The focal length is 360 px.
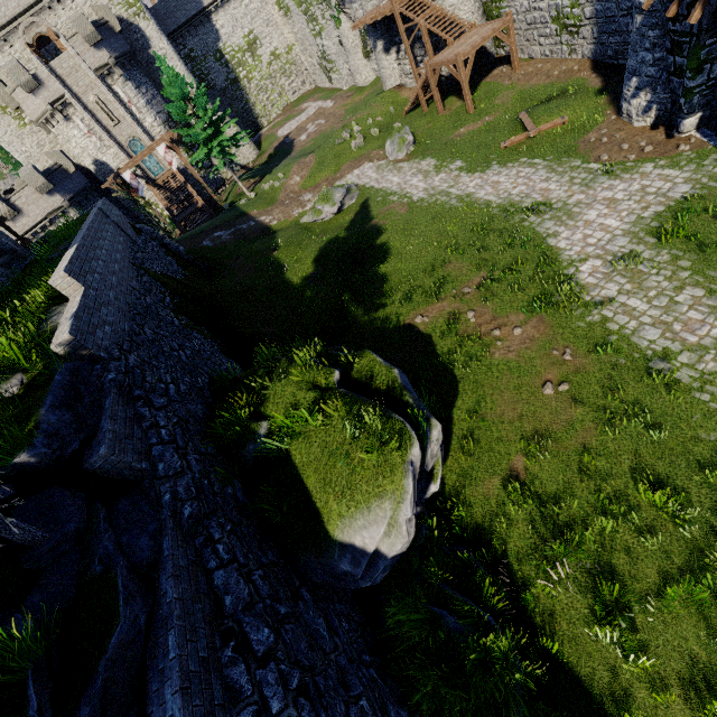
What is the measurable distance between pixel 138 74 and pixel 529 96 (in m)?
38.1

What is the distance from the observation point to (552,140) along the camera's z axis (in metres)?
16.9

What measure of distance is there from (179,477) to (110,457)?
128 cm

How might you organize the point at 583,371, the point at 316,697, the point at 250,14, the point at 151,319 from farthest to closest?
the point at 250,14 > the point at 151,319 > the point at 583,371 > the point at 316,697

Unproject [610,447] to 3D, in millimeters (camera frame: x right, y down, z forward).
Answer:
(5733, 2030, 8172)

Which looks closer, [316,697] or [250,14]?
[316,697]

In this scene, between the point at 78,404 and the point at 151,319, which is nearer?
the point at 78,404

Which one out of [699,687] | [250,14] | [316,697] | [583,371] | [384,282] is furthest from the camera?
[250,14]

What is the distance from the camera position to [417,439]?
25.8 feet

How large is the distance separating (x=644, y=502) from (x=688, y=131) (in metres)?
13.9

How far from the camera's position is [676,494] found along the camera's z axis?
23.4ft

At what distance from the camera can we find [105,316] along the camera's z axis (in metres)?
9.83

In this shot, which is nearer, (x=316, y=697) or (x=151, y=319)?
(x=316, y=697)

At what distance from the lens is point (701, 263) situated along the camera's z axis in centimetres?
982

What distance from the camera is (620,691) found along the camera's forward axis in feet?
19.6

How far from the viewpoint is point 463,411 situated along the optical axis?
34.3 ft

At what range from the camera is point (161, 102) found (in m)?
38.1

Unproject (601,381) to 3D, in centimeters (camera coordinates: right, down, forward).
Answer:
(620, 59, 916)

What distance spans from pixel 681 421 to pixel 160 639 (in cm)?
1051

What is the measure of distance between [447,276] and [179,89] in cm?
2800

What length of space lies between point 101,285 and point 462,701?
13.6 meters

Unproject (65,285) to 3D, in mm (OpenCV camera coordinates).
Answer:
(-7980, -1999, 9766)

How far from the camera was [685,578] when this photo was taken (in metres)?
6.39
